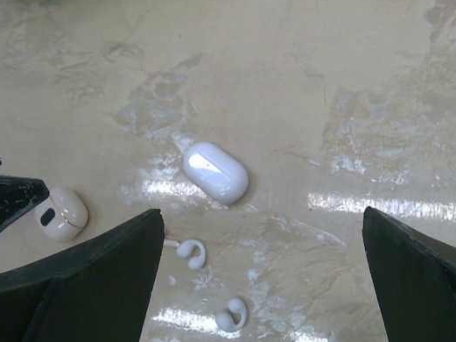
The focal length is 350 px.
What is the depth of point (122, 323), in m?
0.11
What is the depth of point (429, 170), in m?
0.28
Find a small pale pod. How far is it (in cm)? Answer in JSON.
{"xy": [208, 167], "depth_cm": 30.5}
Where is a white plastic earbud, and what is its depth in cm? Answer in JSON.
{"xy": [235, 305], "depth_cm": 28.8}
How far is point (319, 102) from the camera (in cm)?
32.0
